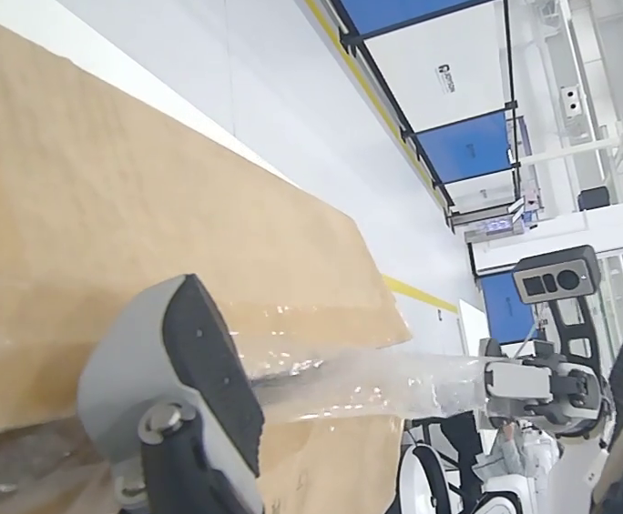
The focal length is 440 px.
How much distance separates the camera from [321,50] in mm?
2778

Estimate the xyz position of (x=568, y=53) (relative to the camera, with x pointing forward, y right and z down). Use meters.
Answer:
(5.617, 3.554, -2.930)

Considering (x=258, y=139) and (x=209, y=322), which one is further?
(x=258, y=139)

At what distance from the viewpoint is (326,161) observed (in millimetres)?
2534

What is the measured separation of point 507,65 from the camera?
128.66 inches

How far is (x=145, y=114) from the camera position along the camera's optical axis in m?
0.190

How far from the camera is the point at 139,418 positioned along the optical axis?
0.299 feet

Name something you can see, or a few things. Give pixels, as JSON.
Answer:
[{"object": "tape", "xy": [375, 390]}]

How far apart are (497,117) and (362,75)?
1.375 meters

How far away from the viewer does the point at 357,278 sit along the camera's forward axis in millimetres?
326

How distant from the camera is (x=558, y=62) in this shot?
567.2cm

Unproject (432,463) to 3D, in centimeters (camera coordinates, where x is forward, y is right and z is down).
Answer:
(202.3, 58.0, 102.9)

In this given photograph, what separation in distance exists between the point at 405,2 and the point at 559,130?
164.56 inches

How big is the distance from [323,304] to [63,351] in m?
0.154

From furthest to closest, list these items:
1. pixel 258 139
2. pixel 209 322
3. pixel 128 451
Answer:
1. pixel 258 139
2. pixel 209 322
3. pixel 128 451

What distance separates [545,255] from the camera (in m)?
0.321

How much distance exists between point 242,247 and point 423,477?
205.1 centimetres

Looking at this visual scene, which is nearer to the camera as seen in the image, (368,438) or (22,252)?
(22,252)
